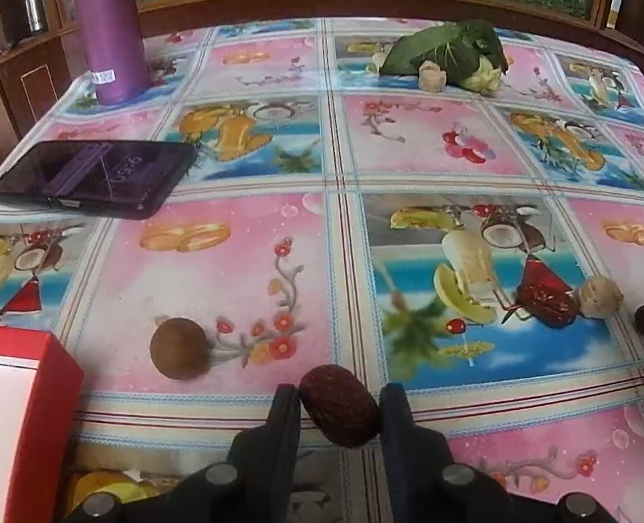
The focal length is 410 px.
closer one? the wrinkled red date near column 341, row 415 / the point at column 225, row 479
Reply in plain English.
Between the wrinkled red date near column 341, row 415 and the point at column 225, row 479, the one that comes first in depth is the point at column 225, row 479.

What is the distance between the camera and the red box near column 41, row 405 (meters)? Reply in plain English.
In this image, the depth of the red box near column 41, row 405 is roughly 0.113 metres.

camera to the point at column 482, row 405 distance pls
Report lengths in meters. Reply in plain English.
The estimated depth of the point at column 482, row 405 from the camera is 0.150 metres.

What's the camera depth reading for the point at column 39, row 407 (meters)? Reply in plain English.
The distance from the camera to the point at column 39, row 407 is 0.111 metres.

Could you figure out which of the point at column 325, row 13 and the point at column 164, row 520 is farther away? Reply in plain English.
Between the point at column 325, row 13 and the point at column 164, row 520, the more distant from the lens is the point at column 325, row 13.

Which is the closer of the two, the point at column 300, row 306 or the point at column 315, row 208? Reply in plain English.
Comparing the point at column 300, row 306 with the point at column 315, row 208, the nearer to the camera is the point at column 300, row 306.

